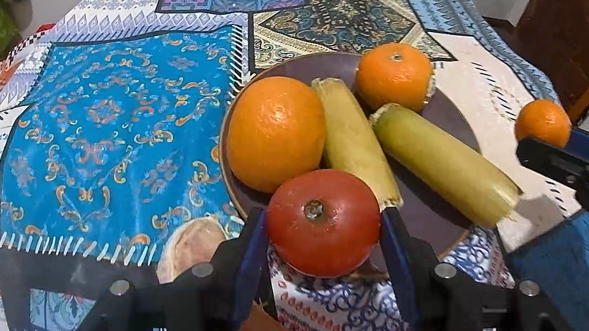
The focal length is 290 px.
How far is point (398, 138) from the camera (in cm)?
18.9
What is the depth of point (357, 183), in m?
0.118
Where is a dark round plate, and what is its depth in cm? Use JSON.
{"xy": [428, 216], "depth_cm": 18.4}
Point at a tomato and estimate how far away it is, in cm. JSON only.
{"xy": [323, 216], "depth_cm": 10.6}
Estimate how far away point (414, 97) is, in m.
0.207
